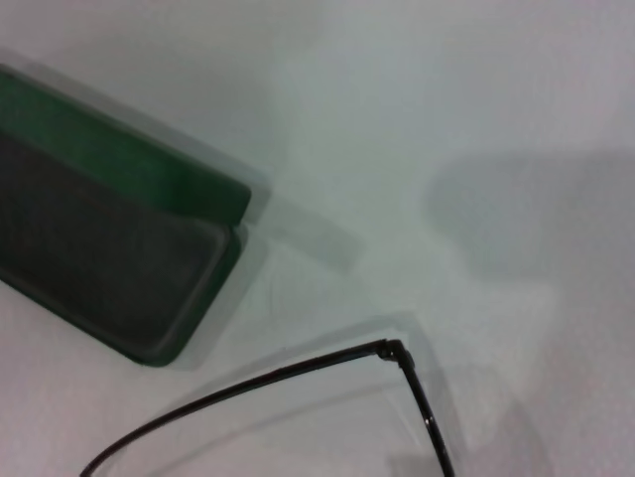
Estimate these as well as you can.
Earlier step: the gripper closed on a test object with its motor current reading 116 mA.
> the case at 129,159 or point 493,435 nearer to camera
That would be the case at 129,159.
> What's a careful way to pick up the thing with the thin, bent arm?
Grip it lightly and avoid forcing the hinge, since the thin arm could bend.
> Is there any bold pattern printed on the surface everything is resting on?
No, it looks plain, with only soft shadows across it.
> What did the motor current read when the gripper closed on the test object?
116 mA
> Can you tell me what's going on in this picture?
Part of a thin dark pair of glasses lies near a dark green and black case on a pale surface, with soft shadows around them.
